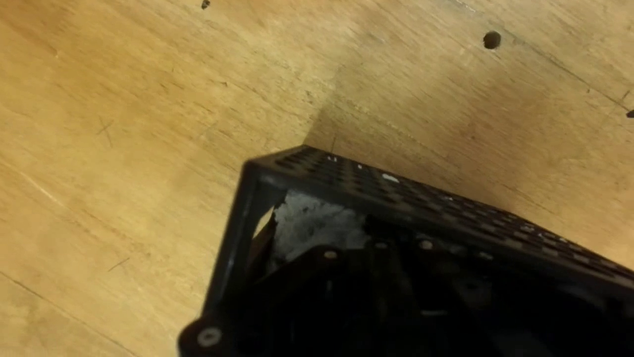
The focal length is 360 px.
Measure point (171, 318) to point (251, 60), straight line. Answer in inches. ~7.1 in
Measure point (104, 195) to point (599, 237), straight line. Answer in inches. ~12.3 in
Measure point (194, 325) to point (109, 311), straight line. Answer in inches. ~8.1 in
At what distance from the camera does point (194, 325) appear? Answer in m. That's 0.089 m.
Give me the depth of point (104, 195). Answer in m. 0.239 m, roughly.
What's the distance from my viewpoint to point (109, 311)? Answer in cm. I'd estimate 25.1 cm.
